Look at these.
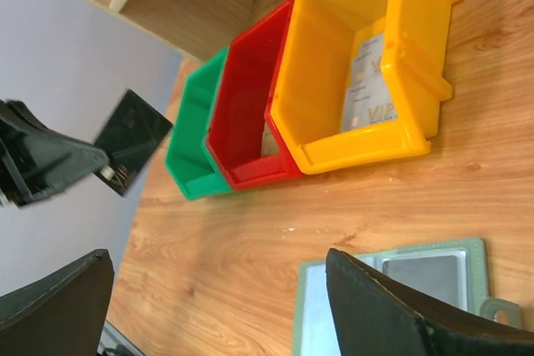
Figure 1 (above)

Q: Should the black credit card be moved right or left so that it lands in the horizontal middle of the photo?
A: right
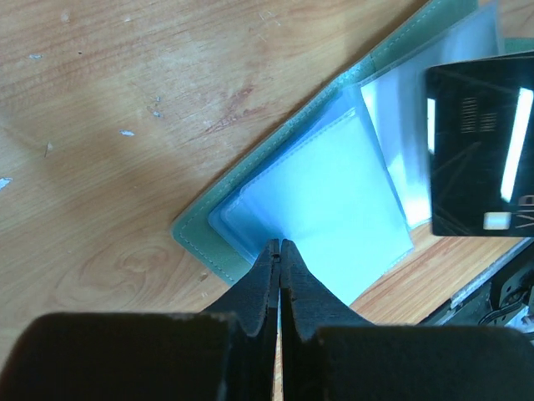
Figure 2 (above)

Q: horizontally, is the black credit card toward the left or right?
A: right
